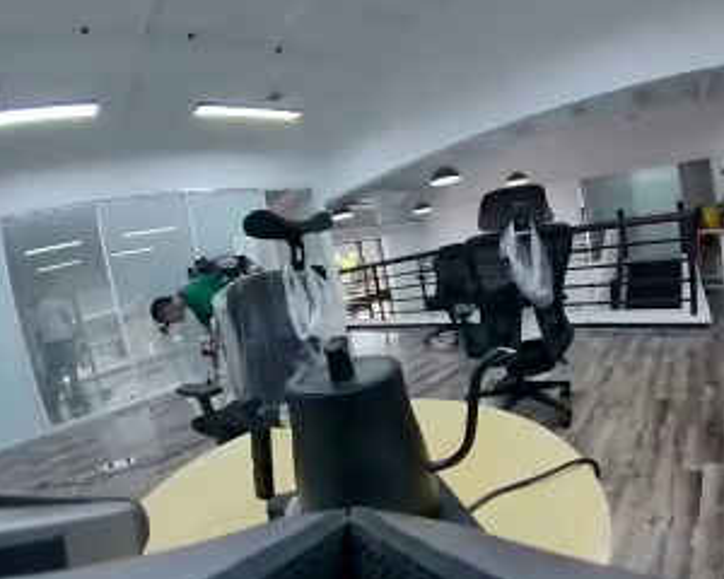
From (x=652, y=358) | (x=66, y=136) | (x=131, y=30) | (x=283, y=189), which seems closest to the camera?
(x=652, y=358)

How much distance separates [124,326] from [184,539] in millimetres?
4120

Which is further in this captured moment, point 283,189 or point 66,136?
point 283,189

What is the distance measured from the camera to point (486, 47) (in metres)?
3.352

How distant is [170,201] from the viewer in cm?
416.1

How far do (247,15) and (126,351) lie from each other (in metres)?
3.844

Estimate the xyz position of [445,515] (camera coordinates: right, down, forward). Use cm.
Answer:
(8.0, 20.7, 29.5)

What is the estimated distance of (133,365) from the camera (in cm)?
367.1

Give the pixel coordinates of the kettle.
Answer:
(355, 440)

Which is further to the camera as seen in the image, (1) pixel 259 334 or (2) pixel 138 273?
(2) pixel 138 273

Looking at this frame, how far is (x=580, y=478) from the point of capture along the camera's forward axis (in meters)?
0.341

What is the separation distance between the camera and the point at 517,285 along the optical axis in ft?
5.168

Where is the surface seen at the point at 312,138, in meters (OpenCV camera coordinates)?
(-0.745, -2.340, 5.459)

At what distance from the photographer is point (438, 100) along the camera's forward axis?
3926 millimetres

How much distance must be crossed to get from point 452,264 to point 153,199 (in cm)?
362.6

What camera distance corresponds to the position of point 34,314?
3.099 meters

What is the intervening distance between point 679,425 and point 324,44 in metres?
4.864

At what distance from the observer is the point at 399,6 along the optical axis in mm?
3476
